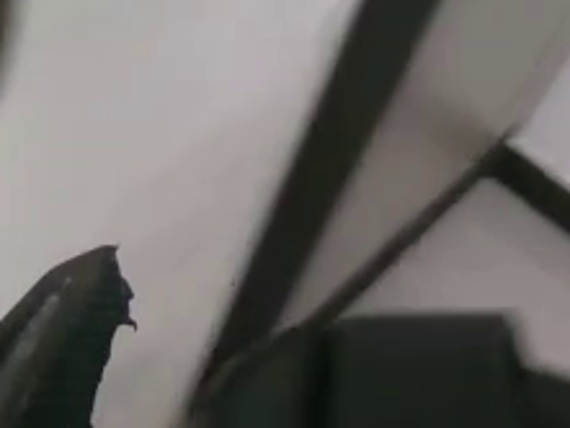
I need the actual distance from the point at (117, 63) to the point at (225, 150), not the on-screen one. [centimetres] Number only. 13.3
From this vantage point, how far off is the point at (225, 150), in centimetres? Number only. 51.6
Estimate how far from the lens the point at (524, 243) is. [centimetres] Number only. 169.0
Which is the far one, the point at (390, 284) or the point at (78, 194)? point at (390, 284)
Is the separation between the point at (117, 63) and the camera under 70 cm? yes
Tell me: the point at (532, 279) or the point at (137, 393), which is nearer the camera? point at (137, 393)
